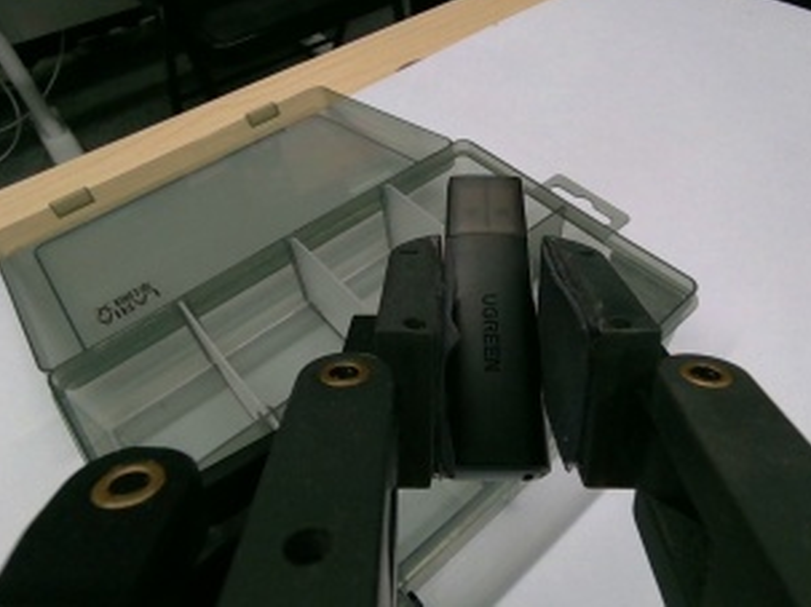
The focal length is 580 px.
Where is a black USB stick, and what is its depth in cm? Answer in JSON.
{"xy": [493, 397], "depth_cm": 8.8}
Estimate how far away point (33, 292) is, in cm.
26.4
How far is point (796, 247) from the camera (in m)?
0.281
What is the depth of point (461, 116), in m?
0.358
